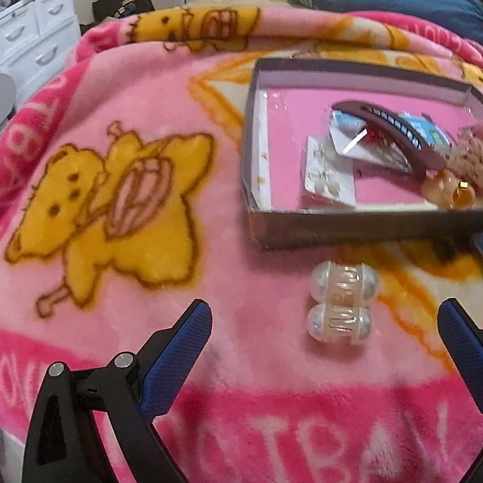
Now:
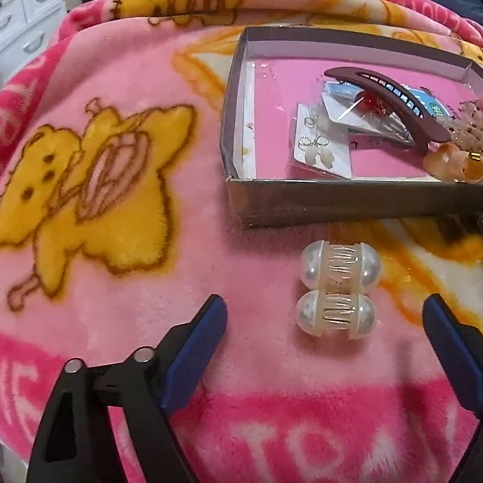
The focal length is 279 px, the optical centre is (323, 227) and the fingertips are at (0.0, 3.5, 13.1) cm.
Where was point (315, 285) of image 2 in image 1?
[323, 299]
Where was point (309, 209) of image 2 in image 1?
[318, 234]
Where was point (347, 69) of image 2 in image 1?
[352, 103]
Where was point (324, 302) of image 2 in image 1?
[330, 313]
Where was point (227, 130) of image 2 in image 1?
[246, 163]
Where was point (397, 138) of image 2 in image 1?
[397, 167]
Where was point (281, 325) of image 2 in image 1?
[293, 333]
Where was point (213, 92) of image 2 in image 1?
[230, 122]
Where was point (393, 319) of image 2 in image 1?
[391, 329]
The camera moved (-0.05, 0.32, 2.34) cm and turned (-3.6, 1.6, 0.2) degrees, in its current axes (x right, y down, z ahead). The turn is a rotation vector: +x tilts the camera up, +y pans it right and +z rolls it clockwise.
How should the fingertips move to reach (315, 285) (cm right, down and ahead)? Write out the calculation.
Match in image 1: (323, 299)
Lens distortion: small
With the camera's turn undone = (323, 299) rotated by (3.6, -1.6, -0.2) degrees = (315, 281)
Parallax in y = 281 - 285 = -4 px, too small to triangulate
Depth by eye ≈ 11.6 cm
Right of the camera = (x - centre x) * depth / focal length = (315 - 323) * 11.6 / 279 = -0.3 cm
Down from the camera = (y - centre y) * depth / focal length = (285 - 227) * 11.6 / 279 = 2.4 cm
Offset = (right, down, depth) - fingertips = (-0.3, 2.4, 11.6) - (0.0, 3.5, 13.1) = (-0.3, -1.1, -1.5) cm
Would the fingertips close on that exact spot? maybe
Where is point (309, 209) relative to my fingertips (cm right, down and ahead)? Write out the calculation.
Match in image 1: (318, 234)
Lens distortion: small
With the camera's turn undone = (318, 234) rotated by (3.6, -1.6, -0.2) degrees = (310, 216)
Parallax in y = 216 - 209 = 7 px, too small to triangulate
Depth by eye ≈ 14.3 cm
Right of the camera = (x - centre x) * depth / focal length = (309 - 323) * 14.3 / 279 = -0.7 cm
Down from the camera = (y - centre y) * depth / focal length = (209 - 227) * 14.3 / 279 = -0.9 cm
Offset = (right, down, depth) - fingertips = (-0.7, -0.9, 14.3) - (0.0, 3.5, 13.1) = (-0.7, -4.4, 1.2) cm
Would the fingertips close on that exact spot? no
